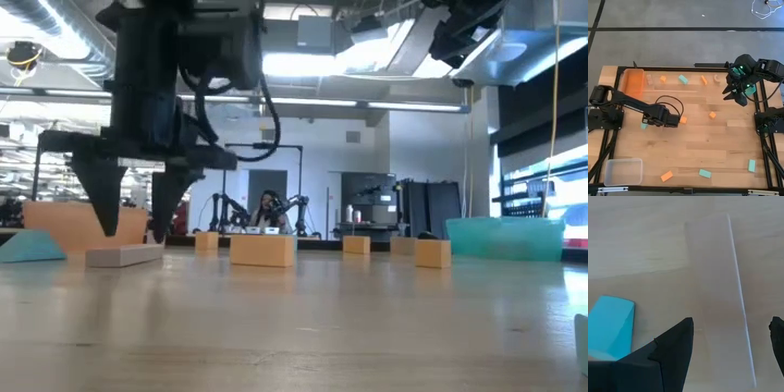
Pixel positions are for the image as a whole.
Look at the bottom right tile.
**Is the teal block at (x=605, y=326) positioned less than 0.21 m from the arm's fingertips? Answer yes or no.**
Yes.

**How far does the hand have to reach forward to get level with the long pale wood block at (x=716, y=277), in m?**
0.030 m.

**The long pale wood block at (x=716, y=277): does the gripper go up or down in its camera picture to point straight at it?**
Up.

